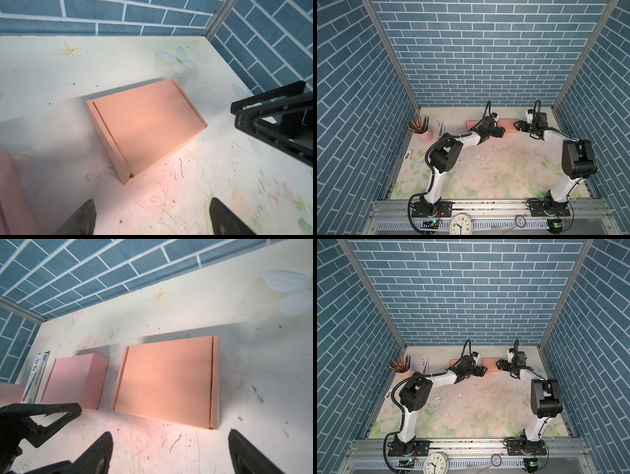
1. how far away is the spot at pixel (236, 331) from the camera in this shot
Tell me briefly.
Looks like 189 millimeters.
2. Which is more close to camera, the back wall near (99, 269) or the spot at pixel (286, 267)? Answer in a sentence.
That's the spot at pixel (286, 267).
3. Say the depth of the spot at pixel (32, 305). Tell me briefly.
Somewhere near 625 millimeters.
